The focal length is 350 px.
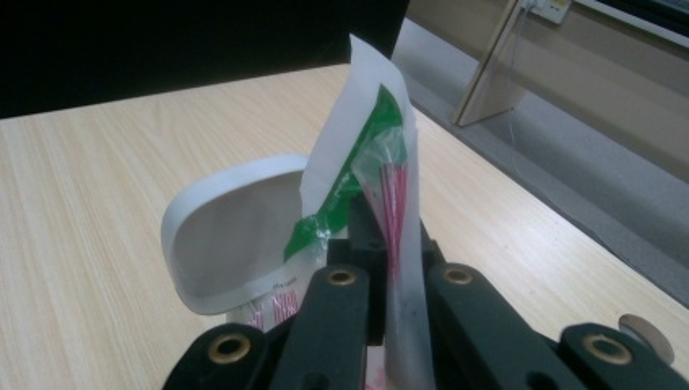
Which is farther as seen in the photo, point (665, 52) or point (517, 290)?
point (665, 52)

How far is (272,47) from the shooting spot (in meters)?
0.997

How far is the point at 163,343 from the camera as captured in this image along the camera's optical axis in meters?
0.248

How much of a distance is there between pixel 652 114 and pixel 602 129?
0.523 ft

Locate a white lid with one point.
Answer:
(231, 236)

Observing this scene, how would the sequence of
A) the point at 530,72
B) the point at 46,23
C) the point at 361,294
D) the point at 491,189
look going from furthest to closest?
the point at 530,72
the point at 46,23
the point at 491,189
the point at 361,294

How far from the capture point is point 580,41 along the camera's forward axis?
1319 mm

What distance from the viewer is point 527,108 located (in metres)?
2.146

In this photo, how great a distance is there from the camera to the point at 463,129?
184.3cm

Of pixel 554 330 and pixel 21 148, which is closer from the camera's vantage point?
pixel 554 330

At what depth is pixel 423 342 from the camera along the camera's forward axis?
0.228 feet

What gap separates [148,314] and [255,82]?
0.359 m

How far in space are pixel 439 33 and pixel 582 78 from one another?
2.179 feet

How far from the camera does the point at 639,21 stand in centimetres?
114.5

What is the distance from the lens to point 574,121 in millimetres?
2152

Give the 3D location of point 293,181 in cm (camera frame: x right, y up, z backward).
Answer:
(-2.0, 0.6, -14.0)

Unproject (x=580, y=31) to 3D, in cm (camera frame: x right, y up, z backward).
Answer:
(88.3, 61.0, -130.7)

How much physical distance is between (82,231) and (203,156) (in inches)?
5.31
